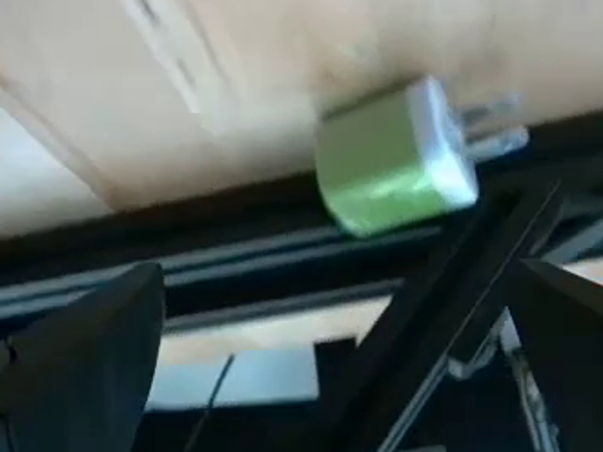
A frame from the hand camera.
Operator: Let me know the depth of the green plug. No need to be exact. Write numbers in words.
Robot: fifteen centimetres
